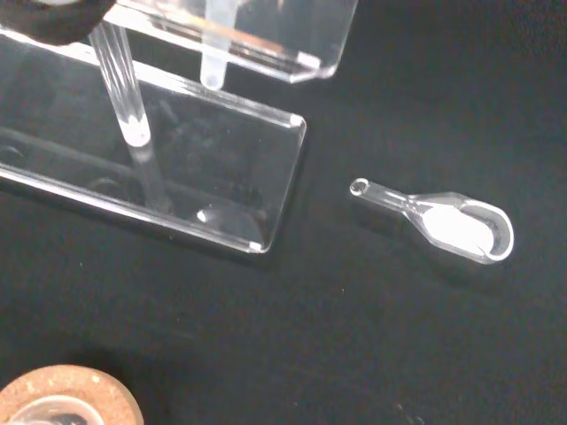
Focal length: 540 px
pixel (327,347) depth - 31.9 centimeters
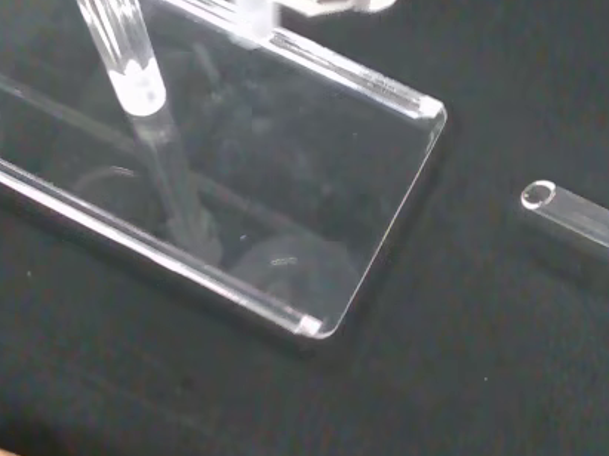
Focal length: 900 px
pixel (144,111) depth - 32.4 centimeters
